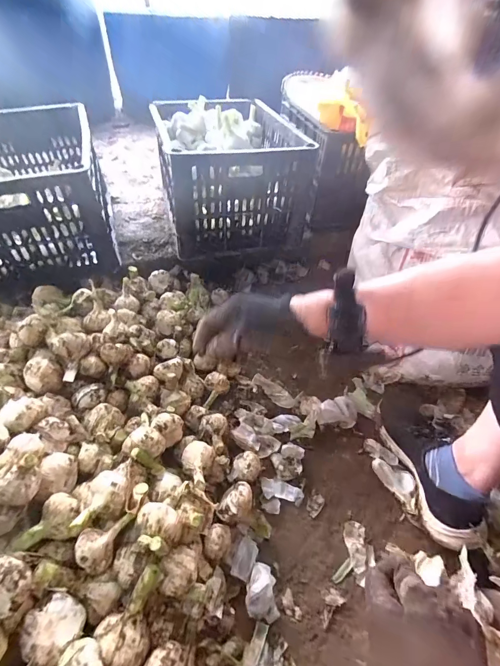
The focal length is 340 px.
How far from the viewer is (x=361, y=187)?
817 mm

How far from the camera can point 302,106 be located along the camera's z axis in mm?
946

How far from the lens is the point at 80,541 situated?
0.381 meters

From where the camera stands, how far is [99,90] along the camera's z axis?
60.17 inches

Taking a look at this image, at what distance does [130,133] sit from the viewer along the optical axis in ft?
4.463

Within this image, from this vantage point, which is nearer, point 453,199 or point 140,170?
point 453,199

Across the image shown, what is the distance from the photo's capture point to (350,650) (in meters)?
0.421

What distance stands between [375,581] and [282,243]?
27.60 inches

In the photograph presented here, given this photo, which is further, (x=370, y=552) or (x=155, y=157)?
(x=155, y=157)

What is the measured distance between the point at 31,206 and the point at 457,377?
826 mm

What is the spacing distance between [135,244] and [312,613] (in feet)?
2.463

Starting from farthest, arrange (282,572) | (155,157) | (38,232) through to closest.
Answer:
(155,157) → (38,232) → (282,572)

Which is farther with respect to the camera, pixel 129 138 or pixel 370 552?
pixel 129 138

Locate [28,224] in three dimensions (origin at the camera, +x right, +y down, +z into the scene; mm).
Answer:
(-407, -200, 606)

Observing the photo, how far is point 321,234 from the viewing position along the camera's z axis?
0.890 m

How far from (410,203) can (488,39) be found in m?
0.641

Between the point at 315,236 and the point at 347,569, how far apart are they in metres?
0.714

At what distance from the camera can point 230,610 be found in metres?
0.437

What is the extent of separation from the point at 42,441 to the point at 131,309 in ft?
1.017

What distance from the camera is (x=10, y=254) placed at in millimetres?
634

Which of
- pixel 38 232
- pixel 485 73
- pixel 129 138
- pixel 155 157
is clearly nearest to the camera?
pixel 38 232

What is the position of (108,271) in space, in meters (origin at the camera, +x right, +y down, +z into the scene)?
(-0.310, -0.135, 0.729)

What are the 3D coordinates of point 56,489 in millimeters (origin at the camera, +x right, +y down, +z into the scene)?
(-242, 195, 420)
